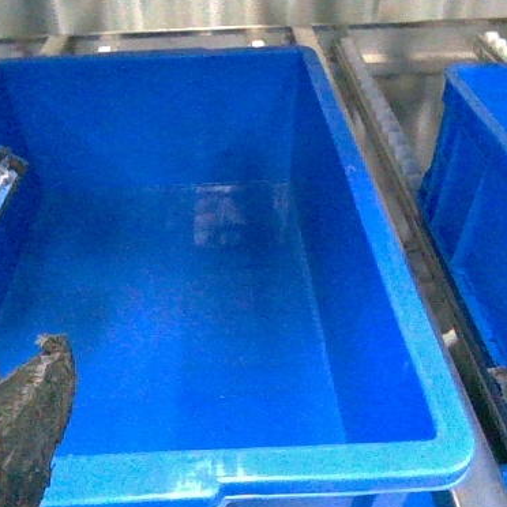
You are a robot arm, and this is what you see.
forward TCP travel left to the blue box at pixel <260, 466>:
8 cm
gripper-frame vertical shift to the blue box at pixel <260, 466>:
13 cm down
